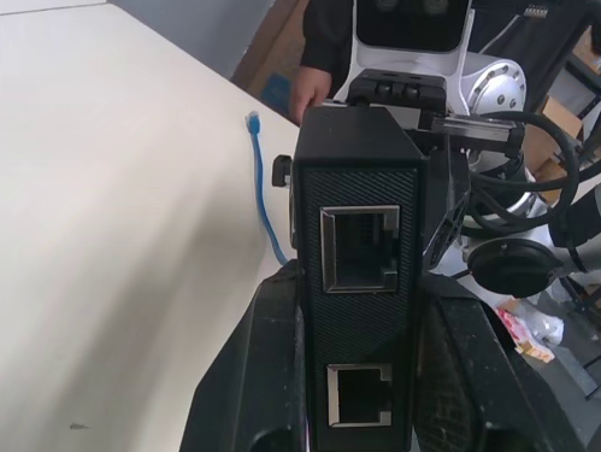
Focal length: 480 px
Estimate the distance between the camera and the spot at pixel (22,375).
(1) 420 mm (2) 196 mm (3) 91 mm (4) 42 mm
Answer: 2
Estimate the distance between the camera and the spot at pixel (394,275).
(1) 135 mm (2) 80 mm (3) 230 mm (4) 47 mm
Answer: 2
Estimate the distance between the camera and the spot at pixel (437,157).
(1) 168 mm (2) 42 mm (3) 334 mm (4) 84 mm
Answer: 1
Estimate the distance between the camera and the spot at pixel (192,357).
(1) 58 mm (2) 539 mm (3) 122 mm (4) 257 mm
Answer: 4
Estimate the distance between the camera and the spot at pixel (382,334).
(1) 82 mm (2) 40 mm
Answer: 1
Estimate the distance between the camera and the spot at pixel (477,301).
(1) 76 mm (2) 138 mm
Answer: 1
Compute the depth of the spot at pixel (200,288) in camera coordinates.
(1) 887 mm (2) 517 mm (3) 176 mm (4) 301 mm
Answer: 4
